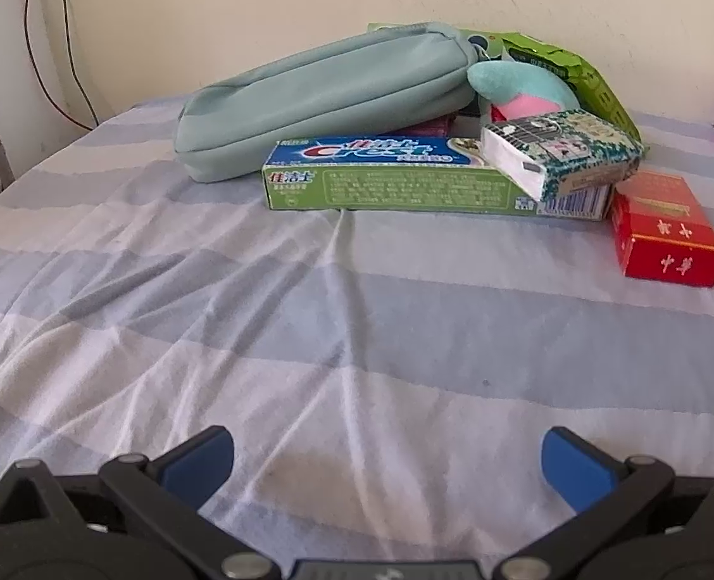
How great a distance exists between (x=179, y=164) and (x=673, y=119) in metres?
0.520

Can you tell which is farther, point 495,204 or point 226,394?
point 495,204

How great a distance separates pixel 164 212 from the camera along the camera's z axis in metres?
0.301

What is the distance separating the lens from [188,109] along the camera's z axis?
0.332 m

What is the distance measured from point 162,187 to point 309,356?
0.709 feet

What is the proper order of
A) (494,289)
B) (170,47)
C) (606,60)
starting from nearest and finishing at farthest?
(494,289)
(606,60)
(170,47)

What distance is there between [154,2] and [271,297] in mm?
524

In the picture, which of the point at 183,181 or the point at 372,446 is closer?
the point at 372,446

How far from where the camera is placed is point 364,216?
0.271m

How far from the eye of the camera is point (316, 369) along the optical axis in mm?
186

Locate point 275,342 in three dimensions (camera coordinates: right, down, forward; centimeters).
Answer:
(-3.5, 2.2, 19.8)

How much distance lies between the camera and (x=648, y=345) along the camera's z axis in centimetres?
17.7

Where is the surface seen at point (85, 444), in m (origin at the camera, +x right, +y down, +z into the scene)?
(-0.113, 0.061, 0.164)

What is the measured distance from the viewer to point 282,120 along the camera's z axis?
29.9 centimetres

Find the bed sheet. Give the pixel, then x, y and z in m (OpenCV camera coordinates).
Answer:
(397,325), at (0.017, 0.015, 0.200)

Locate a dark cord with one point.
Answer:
(66, 23)

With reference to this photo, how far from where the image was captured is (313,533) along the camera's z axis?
134mm

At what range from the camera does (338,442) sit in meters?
0.159

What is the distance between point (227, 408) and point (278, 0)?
0.491 m
